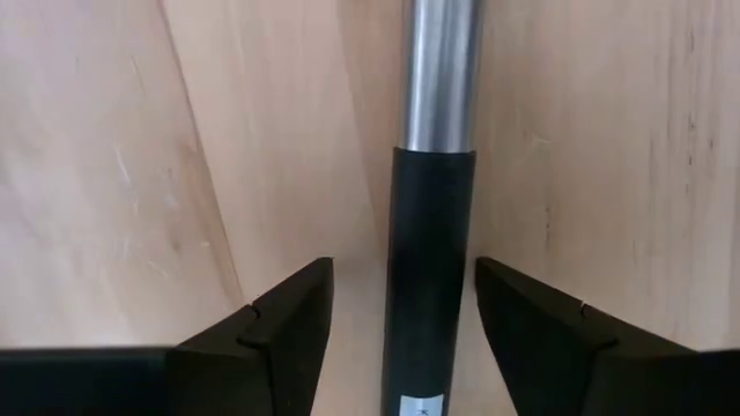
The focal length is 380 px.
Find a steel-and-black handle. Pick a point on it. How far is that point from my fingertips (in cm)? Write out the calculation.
Where the fingertips would meet: at (407, 276), depth ≈ 11.0 cm
Steel-and-black handle: at (435, 156), depth ≈ 8.2 cm
Ahead = object depth − fingertip depth = 8.2 − 11.0 = -2.8 cm
Right of the fingertips ≈ 0.4 cm
Down from the fingertips ≈ -3.1 cm
Straight-line distance = √(ahead² + right² + down²) = √((-2.8)² + 0.4² + (-3.1)²) = 4.2 cm
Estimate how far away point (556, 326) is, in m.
0.066
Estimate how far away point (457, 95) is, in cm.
8.0
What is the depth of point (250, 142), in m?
0.101
